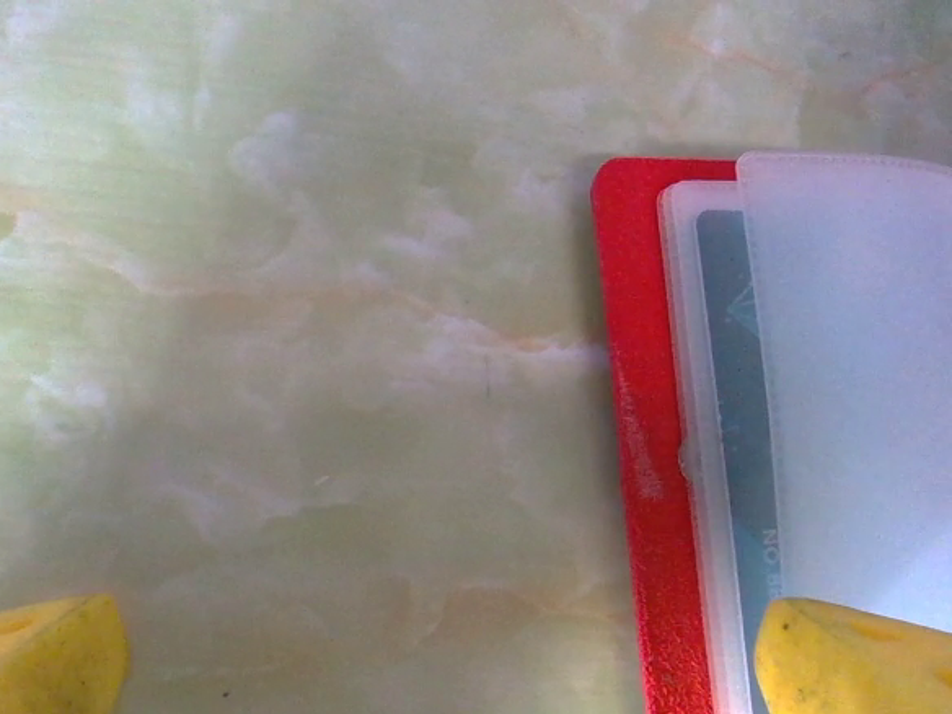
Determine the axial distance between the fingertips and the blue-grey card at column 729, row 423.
2 cm
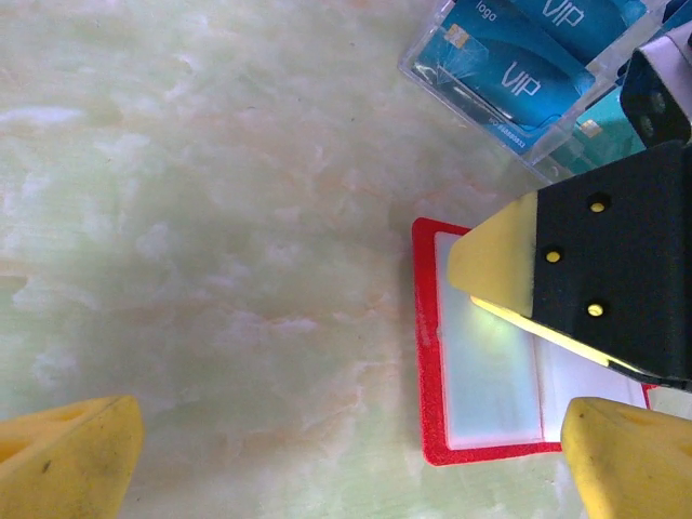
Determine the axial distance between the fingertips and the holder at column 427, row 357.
7 cm
